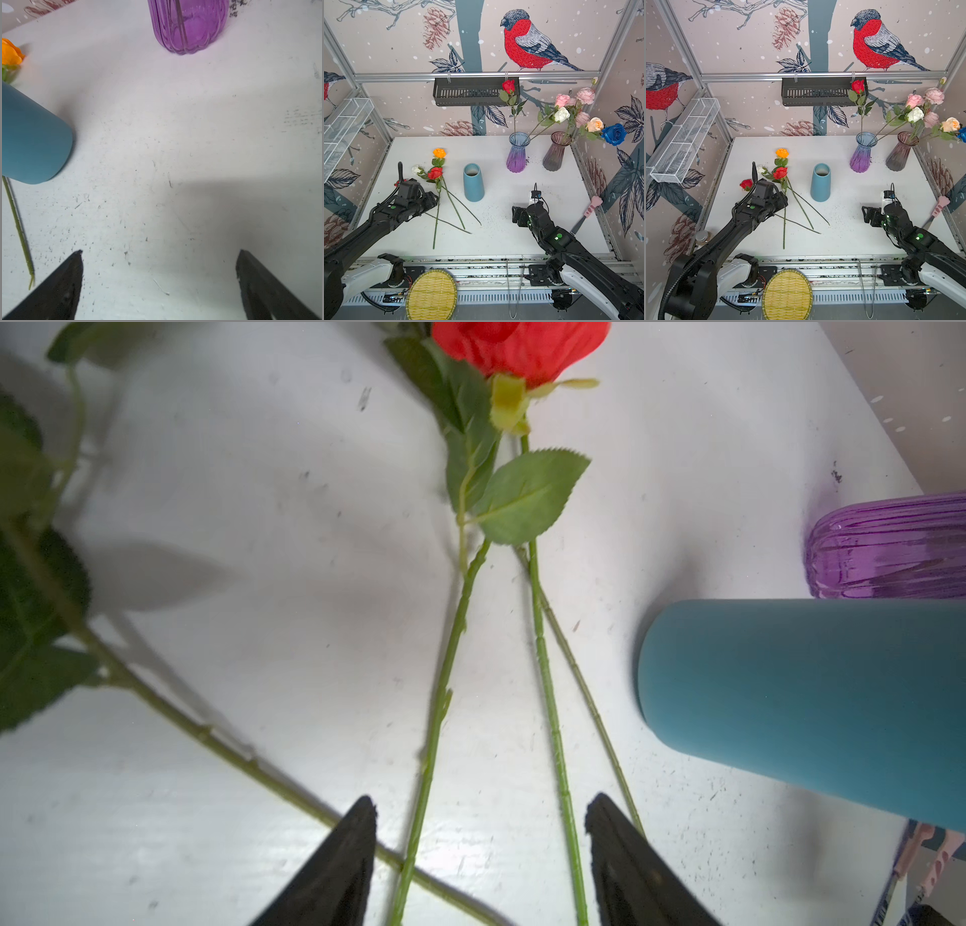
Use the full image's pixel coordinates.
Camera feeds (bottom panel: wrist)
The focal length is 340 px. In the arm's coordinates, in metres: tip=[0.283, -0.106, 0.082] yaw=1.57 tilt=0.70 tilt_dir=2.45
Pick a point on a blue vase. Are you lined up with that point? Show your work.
Blue vase: pixel (810, 699)
Spot straight below the gripper: (403, 741)
Offset right in the picture ≈ 0.154 m
Offset up in the picture ≈ 0.019 m
Picture right, in the arm's axes = (cos(yaw), sin(yaw)) = (cos(1.57), sin(1.57)) = (0.001, 1.000)
Picture up, in the arm's axes = (-sin(yaw), cos(yaw)) = (-1.000, 0.001)
Move = offset right × picture right + offset up × picture up = 0.154 × (0.001, 1.000) + 0.019 × (-1.000, 0.001) = (-0.019, 0.154) m
Goal = tip + move = (0.283, -0.106) + (-0.019, 0.154) = (0.264, 0.048) m
Distance to move = √((-0.019)² + 0.154²) = 0.155 m
Lined up (within 0.02 m)? 0.155 ≥ 0.02, so no
